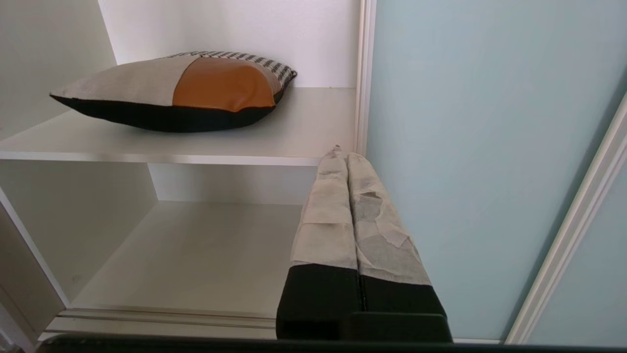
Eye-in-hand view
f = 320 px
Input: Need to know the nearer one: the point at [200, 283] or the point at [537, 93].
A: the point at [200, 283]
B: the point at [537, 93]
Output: B: the point at [537, 93]
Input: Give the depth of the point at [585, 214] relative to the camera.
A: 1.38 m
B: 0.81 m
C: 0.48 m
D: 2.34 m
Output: C: 0.48 m
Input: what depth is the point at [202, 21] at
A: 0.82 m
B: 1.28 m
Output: A: 0.82 m
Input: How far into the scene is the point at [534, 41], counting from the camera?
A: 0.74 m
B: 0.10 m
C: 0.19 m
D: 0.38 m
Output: D: 0.38 m
